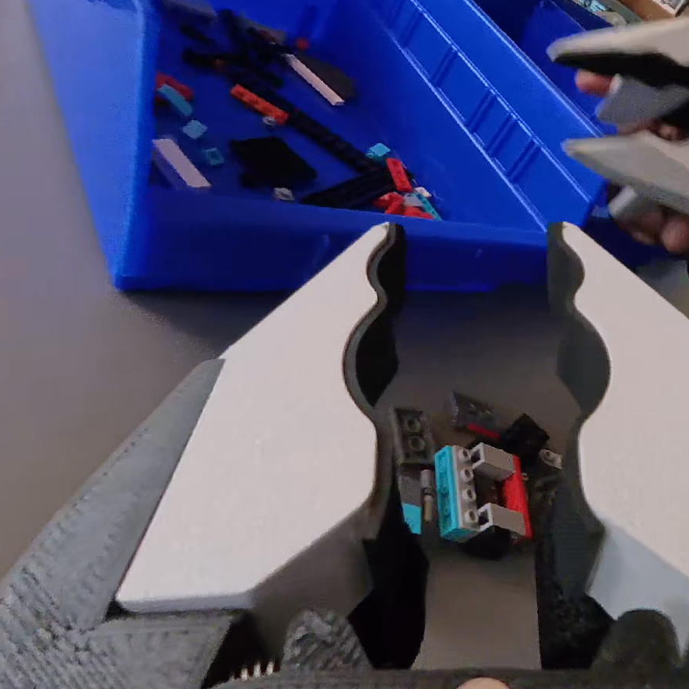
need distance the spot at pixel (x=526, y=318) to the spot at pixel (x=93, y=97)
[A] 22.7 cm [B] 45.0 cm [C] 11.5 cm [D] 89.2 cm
A
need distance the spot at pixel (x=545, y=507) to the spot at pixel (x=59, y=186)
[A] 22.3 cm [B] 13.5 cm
A
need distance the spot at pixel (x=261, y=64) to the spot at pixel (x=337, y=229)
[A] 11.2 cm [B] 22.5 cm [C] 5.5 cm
B
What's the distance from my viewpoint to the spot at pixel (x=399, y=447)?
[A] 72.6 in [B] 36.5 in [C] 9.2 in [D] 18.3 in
C
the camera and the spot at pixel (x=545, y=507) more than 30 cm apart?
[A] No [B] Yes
A
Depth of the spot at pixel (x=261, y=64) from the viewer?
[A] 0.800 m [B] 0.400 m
B
